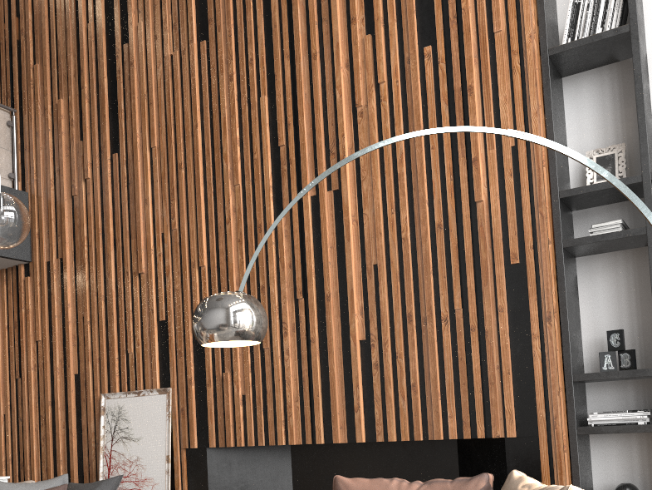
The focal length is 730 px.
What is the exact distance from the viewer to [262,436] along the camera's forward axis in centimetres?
474

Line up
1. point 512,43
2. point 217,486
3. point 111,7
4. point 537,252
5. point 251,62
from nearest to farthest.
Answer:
point 537,252 < point 512,43 < point 217,486 < point 251,62 < point 111,7

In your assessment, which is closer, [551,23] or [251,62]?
[551,23]

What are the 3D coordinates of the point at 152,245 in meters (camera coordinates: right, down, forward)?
(-1.31, 0.01, 5.53)

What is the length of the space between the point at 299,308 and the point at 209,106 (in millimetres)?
1696

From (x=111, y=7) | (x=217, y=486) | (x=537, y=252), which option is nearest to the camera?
(x=537, y=252)

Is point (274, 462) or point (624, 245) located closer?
point (624, 245)

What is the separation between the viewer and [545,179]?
4225 mm

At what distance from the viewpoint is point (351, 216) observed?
470 cm

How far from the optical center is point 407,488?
3151 millimetres

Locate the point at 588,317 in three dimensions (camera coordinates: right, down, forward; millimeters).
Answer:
(1543, 427, 4335)

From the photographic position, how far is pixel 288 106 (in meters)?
5.07

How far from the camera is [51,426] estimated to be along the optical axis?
5806mm

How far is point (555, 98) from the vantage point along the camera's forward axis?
445cm

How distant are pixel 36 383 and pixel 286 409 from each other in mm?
2540

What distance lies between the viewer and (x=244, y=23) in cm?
543

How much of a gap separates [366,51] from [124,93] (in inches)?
84.7

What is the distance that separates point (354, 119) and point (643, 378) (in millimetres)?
2324

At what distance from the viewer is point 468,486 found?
10.0ft

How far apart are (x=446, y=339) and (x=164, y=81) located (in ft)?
9.85

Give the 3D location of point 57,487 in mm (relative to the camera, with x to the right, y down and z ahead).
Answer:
(-1925, 1708, 4931)

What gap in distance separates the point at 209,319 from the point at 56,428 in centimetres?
353
